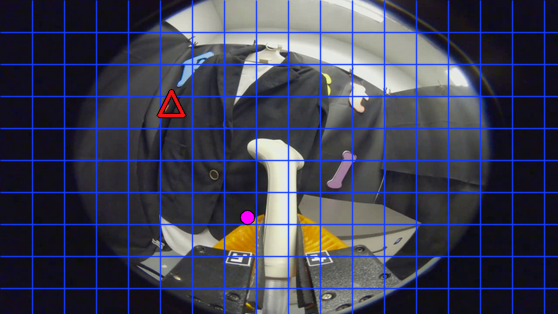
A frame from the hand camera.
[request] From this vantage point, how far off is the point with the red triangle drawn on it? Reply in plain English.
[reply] 0.276 m or so.
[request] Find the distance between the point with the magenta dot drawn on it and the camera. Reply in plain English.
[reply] It's 0.290 m away.
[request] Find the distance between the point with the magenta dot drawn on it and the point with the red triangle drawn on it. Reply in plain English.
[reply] Straight line: 0.405 m.
